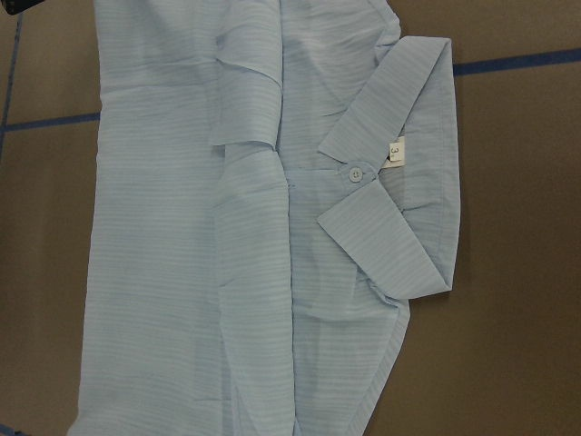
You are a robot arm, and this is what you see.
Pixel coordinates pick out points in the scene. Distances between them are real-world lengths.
| d(the spot at pixel column 186, row 165, the spot at pixel column 182, row 230) | 0.069 m. |
| further back: the spot at pixel column 76, row 22 or the spot at pixel column 276, row 18 | The spot at pixel column 76, row 22. |
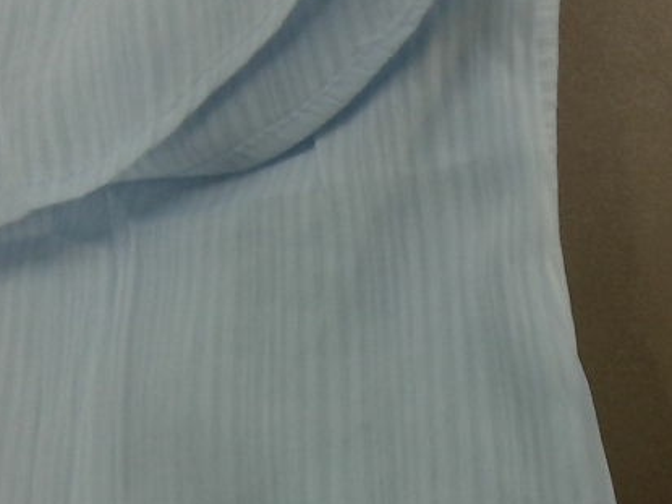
| d(the spot at pixel column 370, row 427, the spot at pixel column 363, row 431) | 0.002 m. |
